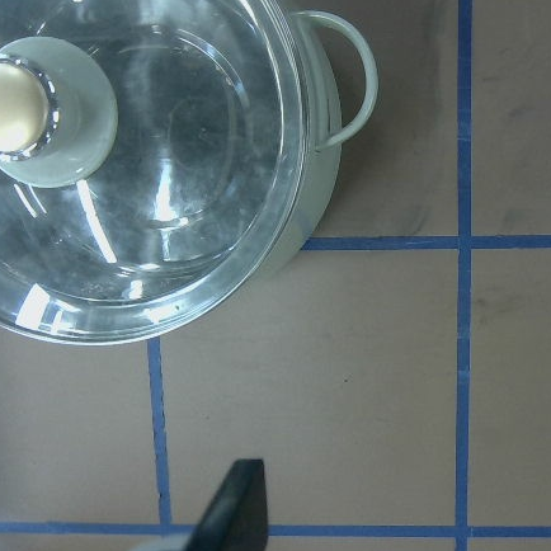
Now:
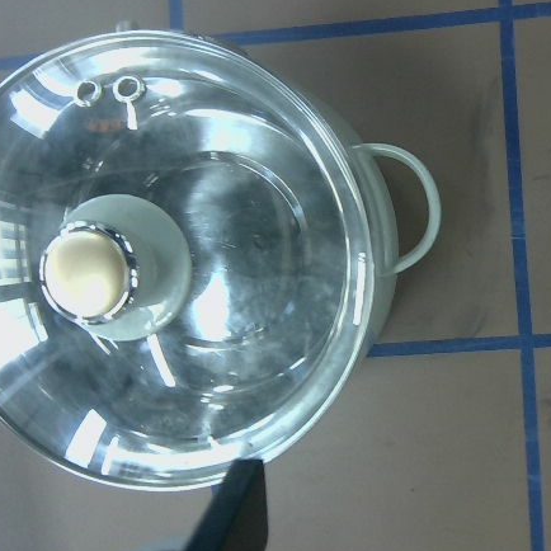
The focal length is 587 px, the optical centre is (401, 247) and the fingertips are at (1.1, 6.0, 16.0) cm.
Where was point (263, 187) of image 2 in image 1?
[205, 64]
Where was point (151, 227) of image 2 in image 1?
[78, 73]
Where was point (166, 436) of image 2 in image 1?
[94, 298]
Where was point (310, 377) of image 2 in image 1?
[238, 244]
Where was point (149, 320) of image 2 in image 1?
[72, 168]
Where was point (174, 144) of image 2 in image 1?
[117, 14]
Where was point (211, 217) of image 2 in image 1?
[151, 93]
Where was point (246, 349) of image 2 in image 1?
[186, 230]
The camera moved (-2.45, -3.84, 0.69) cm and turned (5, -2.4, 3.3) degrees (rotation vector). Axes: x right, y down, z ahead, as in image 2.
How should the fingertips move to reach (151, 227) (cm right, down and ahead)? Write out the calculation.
In image 1: (78, 73)
Lens distortion: small
Without the rotation = (78, 73) rotated by (-5, 2.4, -3.3) degrees = (108, 148)
Shift in y = 148 - 227 = -79 px
Pixels from centre = 148 - 247 = -99 px
Depth = (focal length * move down - pixels from centre * move ahead) / shift = (587 * (-3.84) - (-99) * 0.69) / (-79) = (-2254.08 - (-68.31)) / (-79) = -2185.77 / (-79) = 27.7 cm
Right of the camera = (x - centre x) * depth / focal length = (151 - 401) * 27.7 / 587 = -11.8 cm
Down from the camera = (y - centre y) * depth / focal length = (227 - 247) * 27.7 / 587 = -0.9 cm
Offset = (right, down, depth) - fingertips = (-11.8, -0.9, 27.7) - (1.1, 6.0, 16.0) = (-12.9, -6.9, 11.7) cm
Between the fingers? no
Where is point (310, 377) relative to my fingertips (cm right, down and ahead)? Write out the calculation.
In image 1: (238, 244)
Lens distortion: small
Without the rotation = (238, 244) rotated by (-5, 2.4, -3.3) degrees = (265, 304)
Shift in y = 304 - 377 = -73 px
Pixels from centre = 304 - 247 = 57 px
Depth = (focal length * move down - pixels from centre * move ahead) / shift = (587 * (-3.84) - 57 * 0.69) / (-73) = (-2254.08 - 39.33) / (-73) = -2293.41 / (-73) = 31.4 cm
Right of the camera = (x - centre x) * depth / focal length = (310 - 401) * 31.4 / 587 = -4.9 cm
Down from the camera = (y - centre y) * depth / focal length = (377 - 247) * 31.4 / 587 = 7.0 cm
Offset = (right, down, depth) - fingertips = (-4.9, 7.0, 31.4) - (1.1, 6.0, 16.0) = (-6.0, 1.0, 15.4) cm
Between the fingers? no
